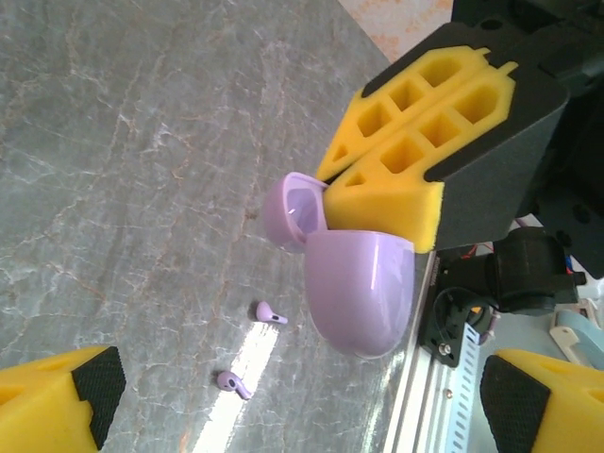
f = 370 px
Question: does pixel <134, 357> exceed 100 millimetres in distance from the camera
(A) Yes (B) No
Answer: A

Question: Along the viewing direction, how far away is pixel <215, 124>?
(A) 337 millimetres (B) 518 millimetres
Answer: A

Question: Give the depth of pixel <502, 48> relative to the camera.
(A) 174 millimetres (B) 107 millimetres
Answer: B

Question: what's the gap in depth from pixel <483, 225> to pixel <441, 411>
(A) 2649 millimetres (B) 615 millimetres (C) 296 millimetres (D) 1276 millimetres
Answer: C

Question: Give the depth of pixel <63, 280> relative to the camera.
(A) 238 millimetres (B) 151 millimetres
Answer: A

